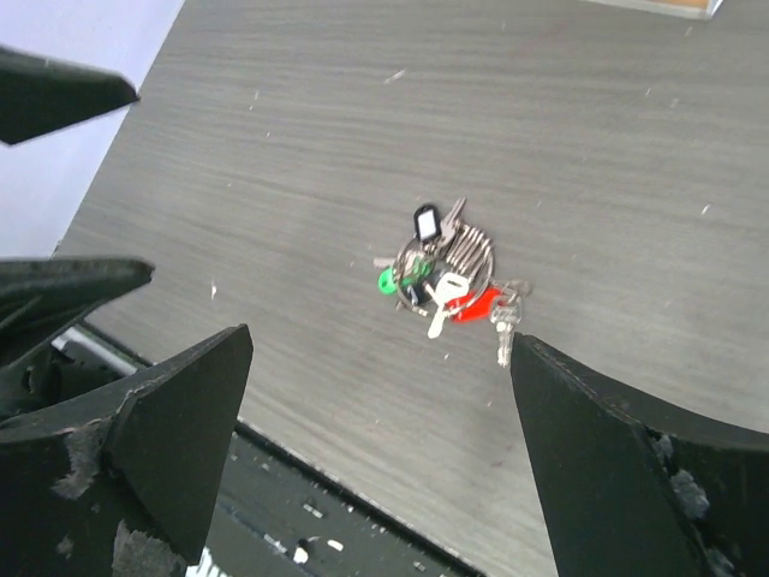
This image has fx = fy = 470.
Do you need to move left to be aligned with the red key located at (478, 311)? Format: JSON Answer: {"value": false}
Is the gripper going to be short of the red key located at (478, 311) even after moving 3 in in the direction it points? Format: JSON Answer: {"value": true}
